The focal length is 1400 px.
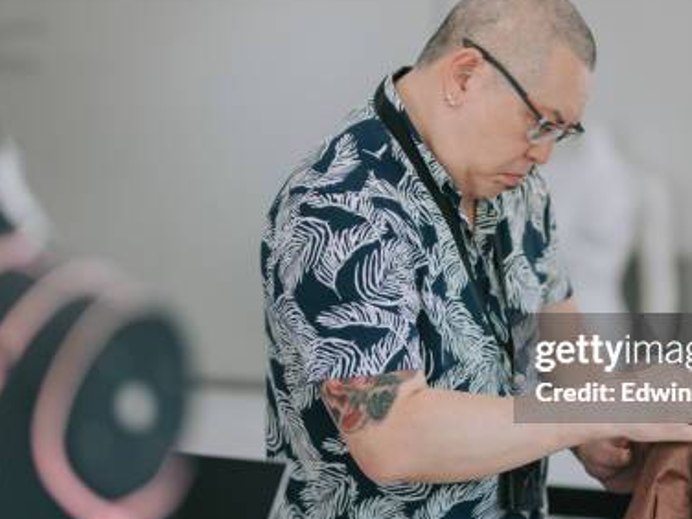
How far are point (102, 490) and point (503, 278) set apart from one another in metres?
1.25

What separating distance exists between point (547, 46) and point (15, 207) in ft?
3.76

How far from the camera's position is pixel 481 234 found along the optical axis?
85.4 inches

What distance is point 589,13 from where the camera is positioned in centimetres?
480

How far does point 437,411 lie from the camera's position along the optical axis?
1.84 m

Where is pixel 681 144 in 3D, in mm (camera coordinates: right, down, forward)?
(1134, -388, 4682)

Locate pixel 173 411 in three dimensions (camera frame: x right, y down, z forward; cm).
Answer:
(-12, 11, 102)

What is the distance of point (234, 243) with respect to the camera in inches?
221

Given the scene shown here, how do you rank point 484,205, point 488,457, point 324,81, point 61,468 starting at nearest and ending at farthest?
point 61,468 < point 488,457 < point 484,205 < point 324,81

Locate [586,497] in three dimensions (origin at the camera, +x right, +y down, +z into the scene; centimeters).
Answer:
(42, 42, 245)

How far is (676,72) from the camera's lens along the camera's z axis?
4669 mm

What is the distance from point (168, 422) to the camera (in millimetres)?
1020

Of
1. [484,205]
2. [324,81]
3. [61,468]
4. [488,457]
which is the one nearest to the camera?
[61,468]

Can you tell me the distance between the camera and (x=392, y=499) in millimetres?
2038

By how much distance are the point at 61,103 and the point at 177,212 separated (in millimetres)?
720

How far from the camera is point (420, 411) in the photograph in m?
1.84

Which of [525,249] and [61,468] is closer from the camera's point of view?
[61,468]

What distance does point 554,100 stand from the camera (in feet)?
6.60

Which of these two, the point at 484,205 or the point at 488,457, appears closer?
the point at 488,457

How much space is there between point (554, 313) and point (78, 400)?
1439mm

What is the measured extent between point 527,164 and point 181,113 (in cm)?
374

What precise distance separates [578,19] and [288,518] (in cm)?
86

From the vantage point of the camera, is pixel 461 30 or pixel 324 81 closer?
pixel 461 30
